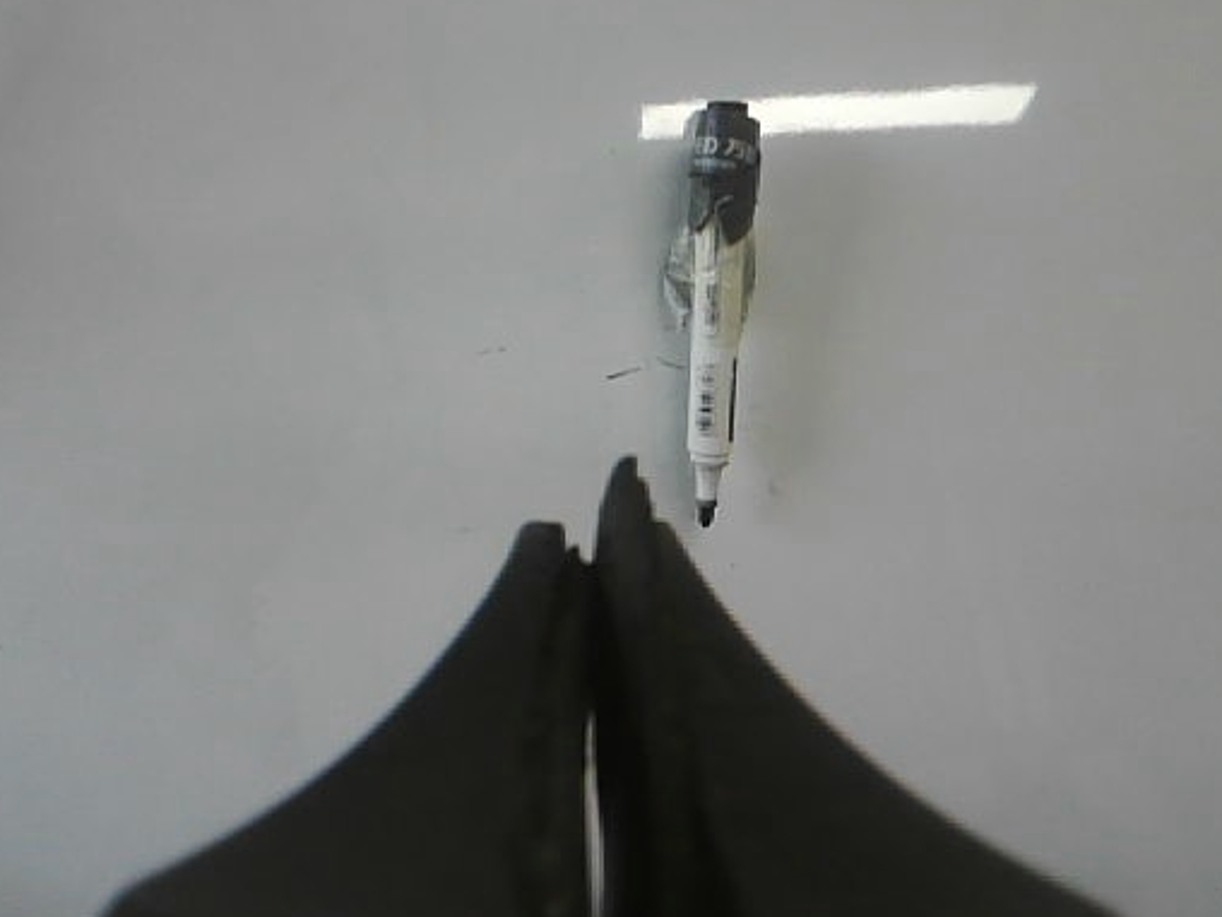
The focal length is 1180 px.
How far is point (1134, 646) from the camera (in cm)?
41.0
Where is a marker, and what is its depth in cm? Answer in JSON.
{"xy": [725, 150], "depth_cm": 35.4}
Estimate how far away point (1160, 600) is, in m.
0.408
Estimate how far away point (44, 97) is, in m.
0.380
